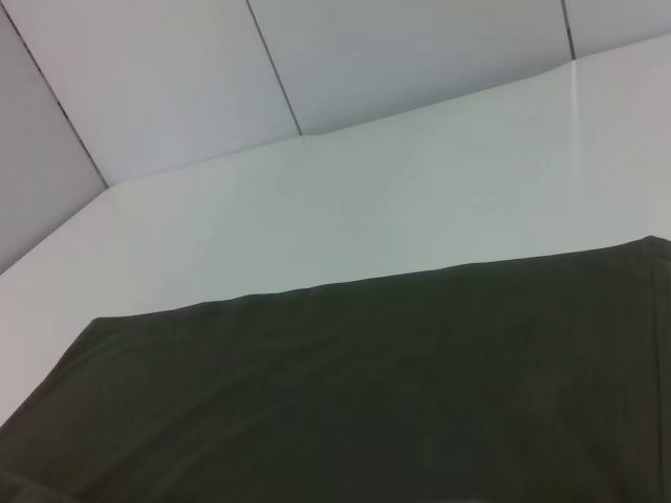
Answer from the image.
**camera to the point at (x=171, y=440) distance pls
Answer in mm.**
445 mm

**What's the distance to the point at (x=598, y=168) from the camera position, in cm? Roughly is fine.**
56 cm

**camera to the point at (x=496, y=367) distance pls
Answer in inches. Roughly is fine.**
15 in

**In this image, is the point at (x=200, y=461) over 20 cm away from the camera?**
yes

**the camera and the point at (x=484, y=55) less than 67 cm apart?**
no

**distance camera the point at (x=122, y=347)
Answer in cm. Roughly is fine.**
60 cm

